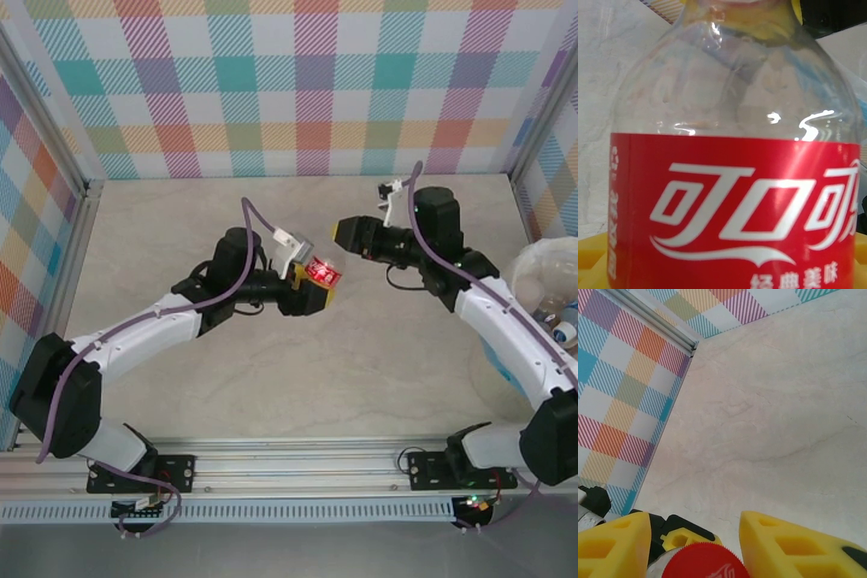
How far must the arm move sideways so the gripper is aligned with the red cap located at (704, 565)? 0.3cm right
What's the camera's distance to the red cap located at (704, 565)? 7.5cm
